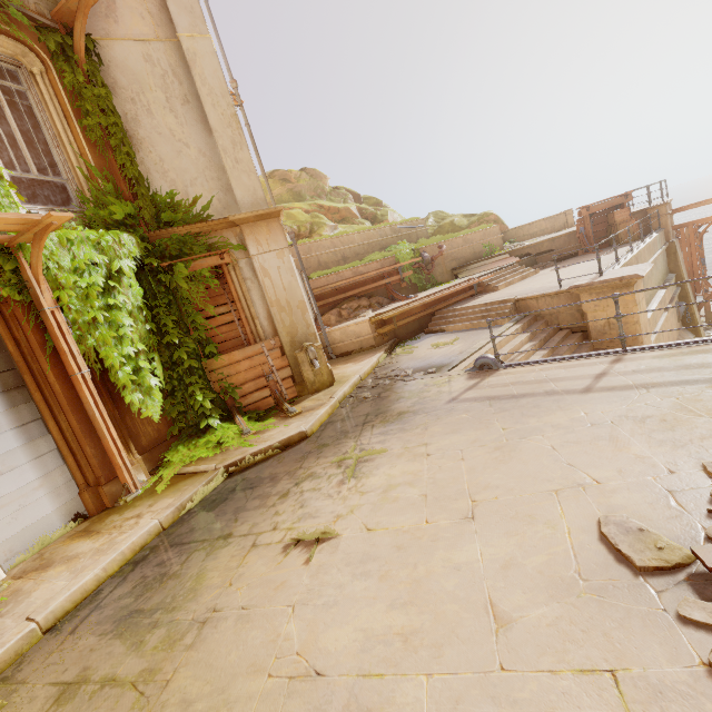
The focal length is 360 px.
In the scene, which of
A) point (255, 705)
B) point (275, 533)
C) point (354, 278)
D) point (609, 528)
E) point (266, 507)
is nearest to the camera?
point (255, 705)

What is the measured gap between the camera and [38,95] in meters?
6.53

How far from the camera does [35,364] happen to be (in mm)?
5504

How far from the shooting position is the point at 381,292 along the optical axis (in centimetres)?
1566

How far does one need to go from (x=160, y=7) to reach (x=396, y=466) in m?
10.5

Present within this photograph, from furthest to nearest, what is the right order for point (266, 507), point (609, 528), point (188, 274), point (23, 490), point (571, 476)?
point (188, 274), point (23, 490), point (266, 507), point (571, 476), point (609, 528)

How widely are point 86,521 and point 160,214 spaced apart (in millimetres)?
6031

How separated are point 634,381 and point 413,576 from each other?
425 cm

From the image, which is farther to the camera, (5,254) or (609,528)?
(5,254)

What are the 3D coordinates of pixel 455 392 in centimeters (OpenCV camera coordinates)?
(185, 67, 663)

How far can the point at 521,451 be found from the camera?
4.21m

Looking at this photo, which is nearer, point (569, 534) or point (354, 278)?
point (569, 534)

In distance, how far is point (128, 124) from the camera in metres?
7.42

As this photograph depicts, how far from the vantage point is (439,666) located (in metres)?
2.26

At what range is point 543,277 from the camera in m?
13.7

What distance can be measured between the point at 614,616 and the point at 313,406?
6238mm

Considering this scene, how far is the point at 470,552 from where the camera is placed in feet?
9.96

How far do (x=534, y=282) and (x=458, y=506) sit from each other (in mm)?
12029

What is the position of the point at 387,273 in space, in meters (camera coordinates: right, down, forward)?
(1.40, -3.66, 15.73)

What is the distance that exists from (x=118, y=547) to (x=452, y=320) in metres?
10.7

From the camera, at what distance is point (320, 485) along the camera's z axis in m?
4.86

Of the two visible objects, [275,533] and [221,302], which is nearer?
[275,533]

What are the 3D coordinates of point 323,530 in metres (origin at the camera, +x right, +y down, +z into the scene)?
(-0.35, 1.84, 3.76)
